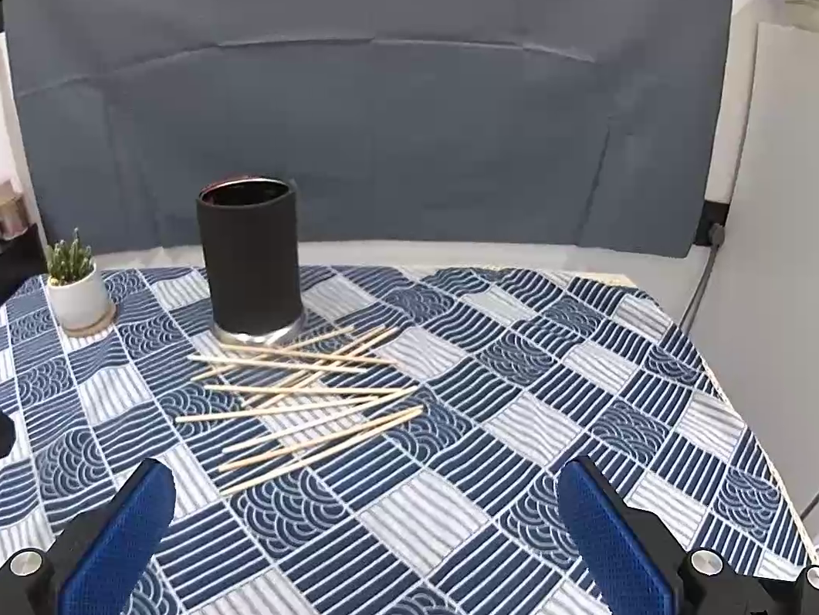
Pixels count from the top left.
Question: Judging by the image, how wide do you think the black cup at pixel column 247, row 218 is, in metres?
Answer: It measures about 0.10 metres.

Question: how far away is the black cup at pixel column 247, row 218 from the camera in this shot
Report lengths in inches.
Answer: Depth: 17 inches.

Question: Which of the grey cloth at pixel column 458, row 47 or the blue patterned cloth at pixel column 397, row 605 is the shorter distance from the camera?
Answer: The blue patterned cloth is nearer the lens.

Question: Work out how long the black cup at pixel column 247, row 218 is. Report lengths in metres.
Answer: close to 0.19 metres

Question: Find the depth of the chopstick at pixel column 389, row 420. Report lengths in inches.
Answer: Approximately 17 inches.

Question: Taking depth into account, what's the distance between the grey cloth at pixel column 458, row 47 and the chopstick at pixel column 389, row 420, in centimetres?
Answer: The distance is about 49 centimetres.

